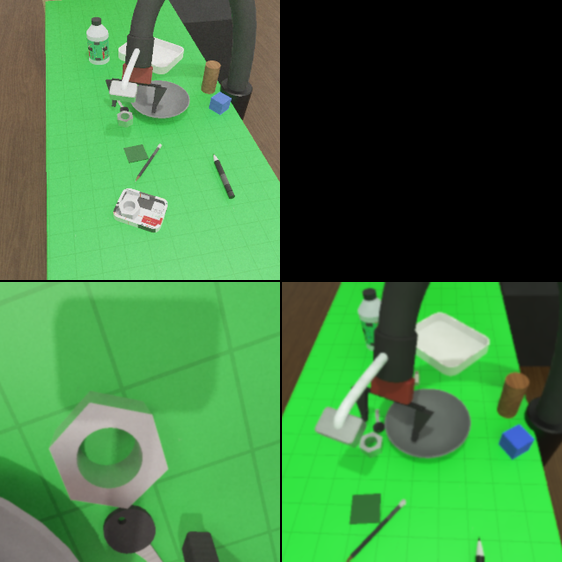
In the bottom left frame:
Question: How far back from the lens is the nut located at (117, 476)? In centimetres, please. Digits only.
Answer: 12.5

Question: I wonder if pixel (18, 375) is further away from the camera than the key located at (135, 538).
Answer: No.

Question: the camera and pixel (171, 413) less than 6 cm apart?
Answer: No.

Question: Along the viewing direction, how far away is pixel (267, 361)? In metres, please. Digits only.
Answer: 0.132

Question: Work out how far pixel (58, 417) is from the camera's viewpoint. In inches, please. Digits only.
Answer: 4.9

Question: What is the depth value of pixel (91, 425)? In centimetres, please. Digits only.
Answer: 10.8

